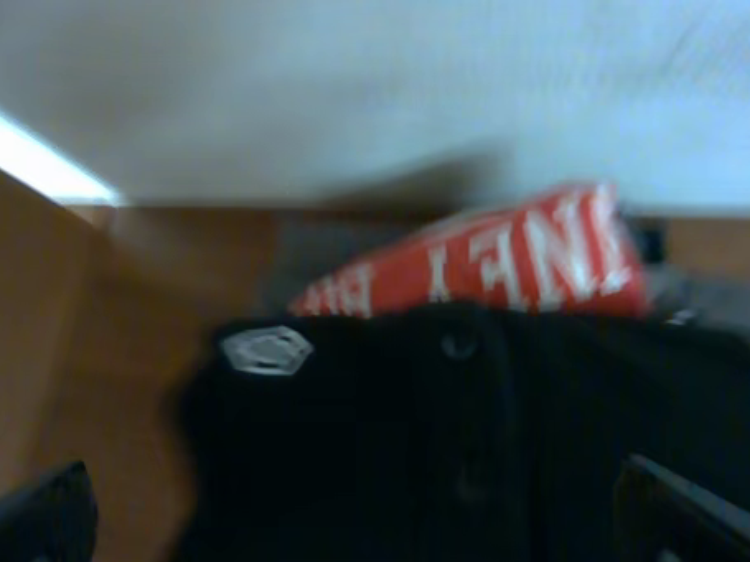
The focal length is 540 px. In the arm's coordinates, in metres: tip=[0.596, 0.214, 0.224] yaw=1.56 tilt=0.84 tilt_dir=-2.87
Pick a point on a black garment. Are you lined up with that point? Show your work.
Black garment: pixel (409, 467)
Spot straight below the gripper: (426, 486)
Error right in the picture ~ -0.005 m
Error up in the picture ~ 0.006 m
Picture right, in the arm's axes = (cos(yaw), sin(yaw)) = (cos(1.56), sin(1.56)) = (0.011, 1.000)
Picture up, in the arm's axes = (-sin(yaw), cos(yaw)) = (-1.000, 0.011)
Move = error right * picture right + error up * picture up = -0.005 * (0.011, 1.000) + 0.006 * (-1.000, 0.011) = (-0.006, -0.005) m
Target = tip + move = (0.596, 0.214) + (-0.006, -0.005) = (0.590, 0.209) m
Distance to move = sqrt((-0.006)**2 + (-0.005)**2) = 0.008 m
Lined up (within 0.02 m)? 0.008 < 0.02, so yes
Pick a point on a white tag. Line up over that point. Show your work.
White tag: pixel (266, 351)
Spot straight below the gripper: (426, 486)
Error right in the picture ~ -0.054 m
Error up in the picture ~ 0.045 m
Picture right, in the arm's axes = (cos(yaw), sin(yaw)) = (cos(1.56), sin(1.56)) = (0.011, 1.000)
Picture up, in the arm's axes = (-sin(yaw), cos(yaw)) = (-1.000, 0.011)
Move = error right * picture right + error up * picture up = -0.054 * (0.011, 1.000) + 0.045 * (-1.000, 0.011) = (-0.046, -0.054) m
Target = tip + move = (0.596, 0.214) + (-0.046, -0.054) = (0.550, 0.160) m
Distance to move = sqrt((-0.046)**2 + (-0.054)**2) = 0.071 m
Lined up before the move (within 0.02 m)? 0.071 >= 0.02, so no
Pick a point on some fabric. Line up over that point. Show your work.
Fabric: pixel (541, 256)
Spot straight below the gripper: (426, 486)
Error right in the picture ~ 0.043 m
Error up in the picture ~ 0.086 m
Picture right, in the arm's axes = (cos(yaw), sin(yaw)) = (cos(1.56), sin(1.56)) = (0.011, 1.000)
Picture up, in the arm's axes = (-sin(yaw), cos(yaw)) = (-1.000, 0.011)
Move = error right * picture right + error up * picture up = 0.043 * (0.011, 1.000) + 0.086 * (-1.000, 0.011) = (-0.086, 0.044) m
Target = tip + move = (0.596, 0.214) + (-0.086, 0.044) = (0.510, 0.258) m
Distance to move = sqrt((-0.086)**2 + 0.044**2) = 0.097 m
Lined up before the move (within 0.02 m)? 0.097 >= 0.02, so no
